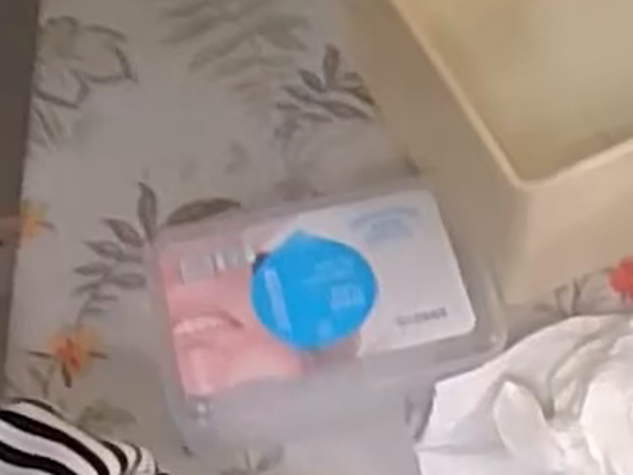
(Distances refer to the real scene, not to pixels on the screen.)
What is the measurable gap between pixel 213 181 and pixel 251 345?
90 millimetres

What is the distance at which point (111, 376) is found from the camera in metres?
0.356

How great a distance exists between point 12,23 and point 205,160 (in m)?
0.342

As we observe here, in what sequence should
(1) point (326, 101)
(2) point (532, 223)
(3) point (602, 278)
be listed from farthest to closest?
(1) point (326, 101) → (3) point (602, 278) → (2) point (532, 223)

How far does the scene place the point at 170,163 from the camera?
397 millimetres

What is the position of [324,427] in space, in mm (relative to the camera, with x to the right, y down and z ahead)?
(2, 52, 333)

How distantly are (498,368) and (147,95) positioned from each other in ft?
0.529

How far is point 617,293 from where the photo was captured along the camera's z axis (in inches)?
14.16

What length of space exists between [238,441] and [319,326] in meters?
0.041

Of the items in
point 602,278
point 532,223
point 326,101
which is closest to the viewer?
point 532,223

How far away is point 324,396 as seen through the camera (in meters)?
0.322

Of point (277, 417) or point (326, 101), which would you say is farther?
point (326, 101)

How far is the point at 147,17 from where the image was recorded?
1.421ft

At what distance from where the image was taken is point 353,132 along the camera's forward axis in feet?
1.311

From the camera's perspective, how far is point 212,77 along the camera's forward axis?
417 mm

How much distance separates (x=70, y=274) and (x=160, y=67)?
84 mm

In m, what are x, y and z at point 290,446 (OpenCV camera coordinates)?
(-0.007, 0.058, 0.335)

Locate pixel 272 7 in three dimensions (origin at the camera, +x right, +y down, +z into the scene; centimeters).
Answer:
(-1.5, -7.9, 42.8)

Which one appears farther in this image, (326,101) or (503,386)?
(326,101)

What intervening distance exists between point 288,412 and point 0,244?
566 mm

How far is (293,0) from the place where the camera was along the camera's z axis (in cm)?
42.8

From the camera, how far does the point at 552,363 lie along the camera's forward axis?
13.34 inches
